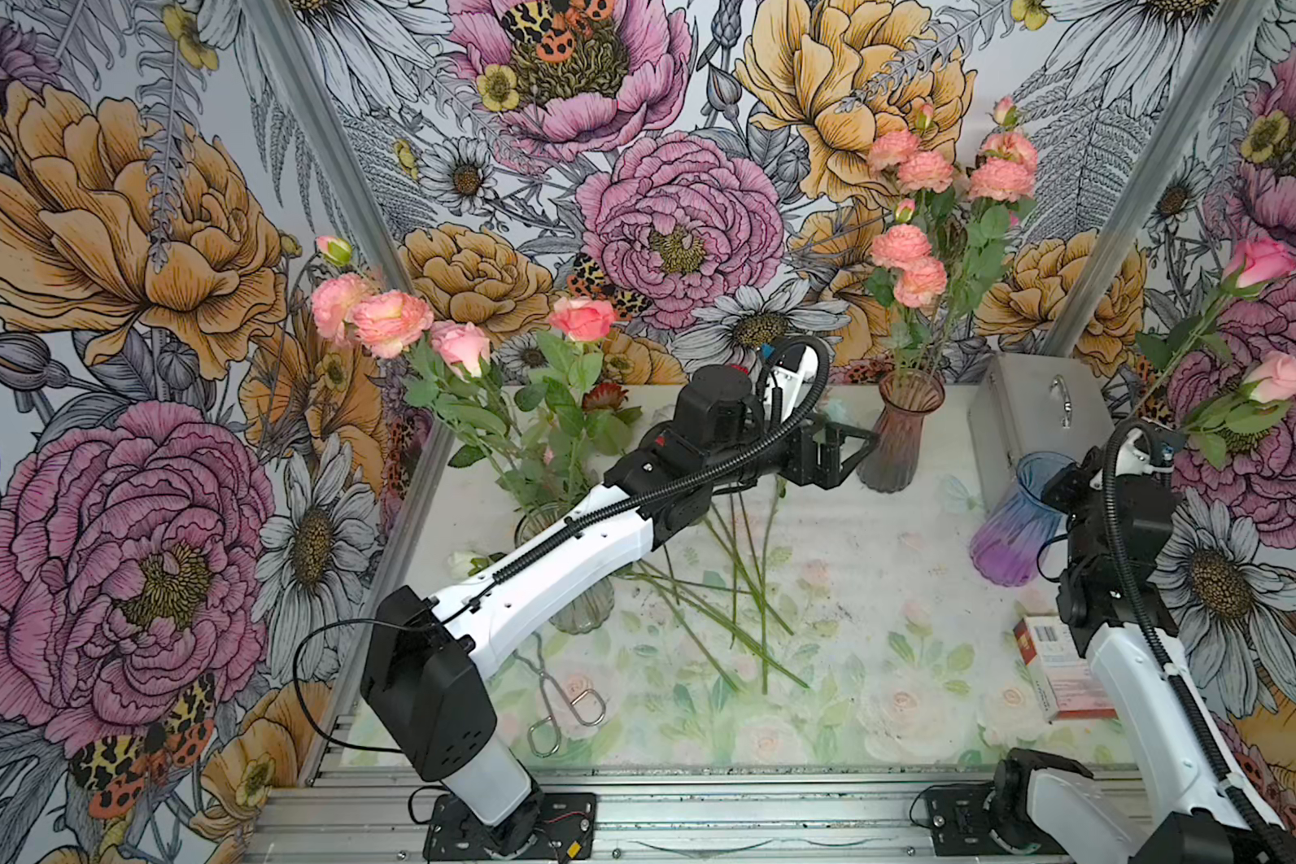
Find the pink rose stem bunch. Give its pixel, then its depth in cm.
(447, 363), 66.6 cm
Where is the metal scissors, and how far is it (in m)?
(543, 739), 0.825 m
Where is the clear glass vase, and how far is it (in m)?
(589, 613), 0.902 m
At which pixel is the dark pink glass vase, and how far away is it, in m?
(905, 394), 0.982 m
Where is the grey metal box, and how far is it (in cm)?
(1014, 410), 99.5 cm
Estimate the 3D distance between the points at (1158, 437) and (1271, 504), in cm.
26.1
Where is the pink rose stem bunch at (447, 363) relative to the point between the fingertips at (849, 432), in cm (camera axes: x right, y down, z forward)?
-44.2, -7.4, -4.0
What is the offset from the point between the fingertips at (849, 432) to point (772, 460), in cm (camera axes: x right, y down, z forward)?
-9.5, 3.0, -7.2
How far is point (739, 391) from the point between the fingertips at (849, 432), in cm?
20.0
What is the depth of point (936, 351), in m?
1.214
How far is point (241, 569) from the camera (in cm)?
73.6
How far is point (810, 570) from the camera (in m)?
0.985
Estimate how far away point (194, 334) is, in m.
0.669
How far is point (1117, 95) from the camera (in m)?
0.862
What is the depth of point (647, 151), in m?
0.918
